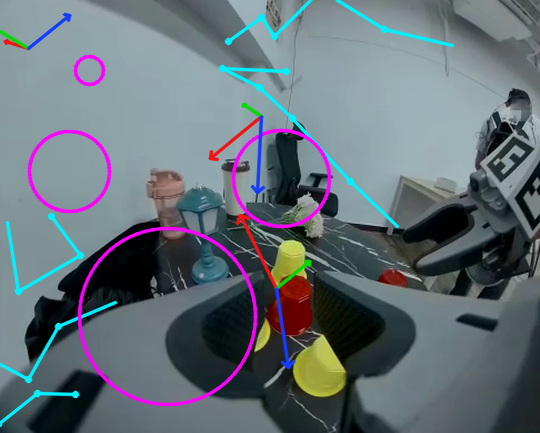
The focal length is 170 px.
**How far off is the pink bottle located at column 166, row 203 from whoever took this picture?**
38.9 cm

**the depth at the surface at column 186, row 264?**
36.3 cm

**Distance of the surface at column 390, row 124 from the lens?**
128.5 cm

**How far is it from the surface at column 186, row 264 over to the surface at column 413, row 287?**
51.4 cm

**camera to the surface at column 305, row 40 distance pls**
110.9 cm

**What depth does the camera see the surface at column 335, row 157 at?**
158.8 cm

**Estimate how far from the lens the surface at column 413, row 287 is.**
29.4 cm

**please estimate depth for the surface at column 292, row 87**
136.4 cm

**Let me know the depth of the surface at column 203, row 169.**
77.1 cm

